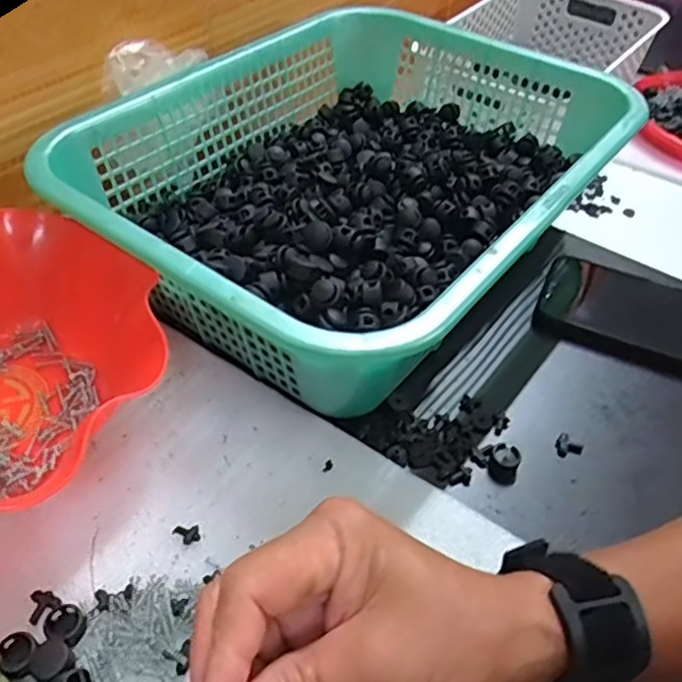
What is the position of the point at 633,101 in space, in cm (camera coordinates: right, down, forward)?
(21.4, -17.5, 48.3)

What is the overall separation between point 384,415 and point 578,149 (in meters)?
0.294

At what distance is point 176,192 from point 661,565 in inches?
16.33

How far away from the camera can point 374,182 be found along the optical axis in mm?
489

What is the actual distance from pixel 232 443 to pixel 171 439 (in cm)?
3.5

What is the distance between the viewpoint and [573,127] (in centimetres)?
53.4

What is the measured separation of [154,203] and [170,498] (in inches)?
9.40

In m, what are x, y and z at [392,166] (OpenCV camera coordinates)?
(0.039, -0.133, 0.501)

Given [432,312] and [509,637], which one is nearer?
[509,637]

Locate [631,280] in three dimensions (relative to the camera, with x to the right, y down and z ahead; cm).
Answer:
(21.5, -4.5, 48.8)

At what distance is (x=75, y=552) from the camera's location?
323 mm

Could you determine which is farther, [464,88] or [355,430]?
[464,88]

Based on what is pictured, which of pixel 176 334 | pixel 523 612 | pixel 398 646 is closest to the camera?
pixel 398 646

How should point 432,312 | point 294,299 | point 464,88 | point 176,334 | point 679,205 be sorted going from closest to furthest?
point 432,312
point 294,299
point 176,334
point 464,88
point 679,205

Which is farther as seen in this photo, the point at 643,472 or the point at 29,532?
the point at 643,472

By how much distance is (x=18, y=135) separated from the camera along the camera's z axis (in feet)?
1.469

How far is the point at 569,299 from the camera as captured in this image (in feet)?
1.523

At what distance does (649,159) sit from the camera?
2.650 ft

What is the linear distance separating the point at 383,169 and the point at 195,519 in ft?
0.978

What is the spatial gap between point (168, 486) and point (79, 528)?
0.157ft

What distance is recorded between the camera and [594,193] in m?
0.764

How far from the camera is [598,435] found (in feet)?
1.303

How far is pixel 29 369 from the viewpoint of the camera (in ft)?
1.318
